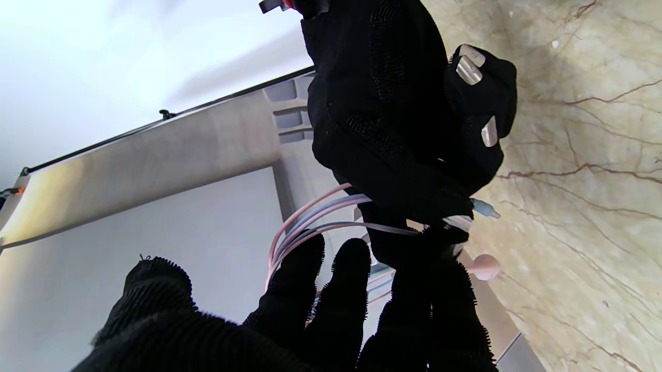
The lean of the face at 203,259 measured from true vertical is 1 deg.
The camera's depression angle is 2 deg.
